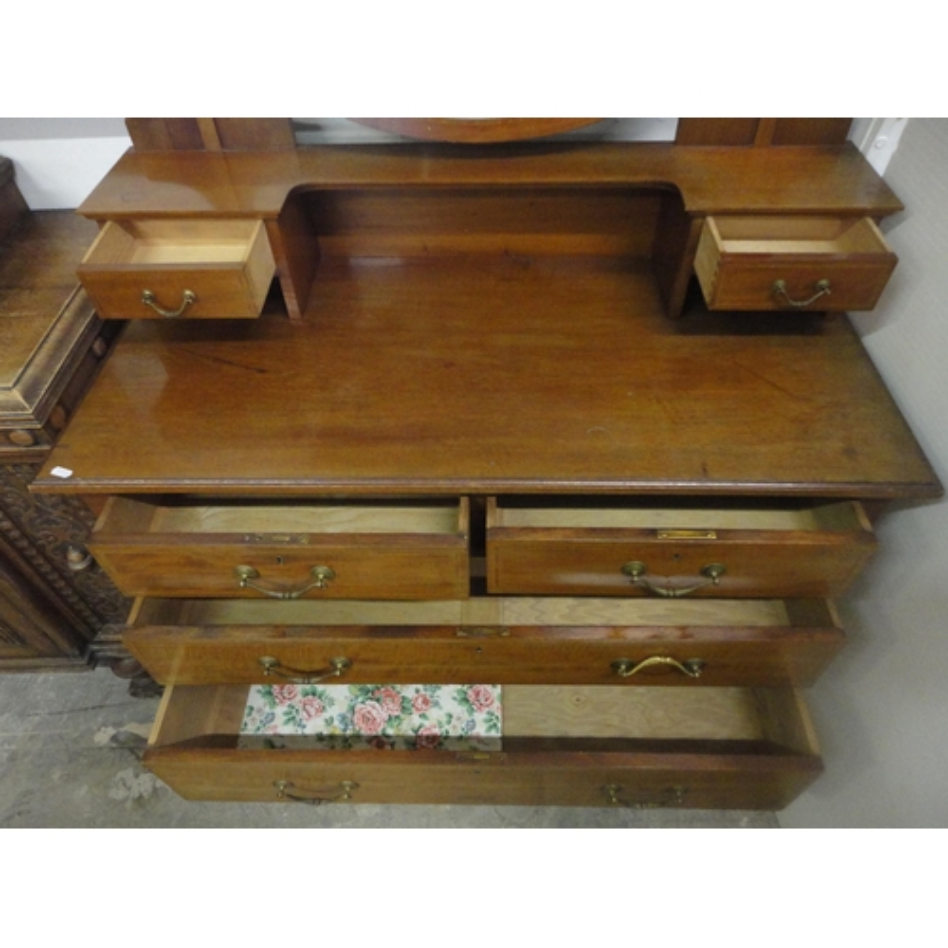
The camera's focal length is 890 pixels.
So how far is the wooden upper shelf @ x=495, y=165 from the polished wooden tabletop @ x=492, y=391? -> 30.7 centimeters.
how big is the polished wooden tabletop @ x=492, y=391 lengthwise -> 104.1 centimeters.
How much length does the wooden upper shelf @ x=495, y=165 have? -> 104.9 centimeters.
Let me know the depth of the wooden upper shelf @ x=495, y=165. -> 119.9 centimeters.
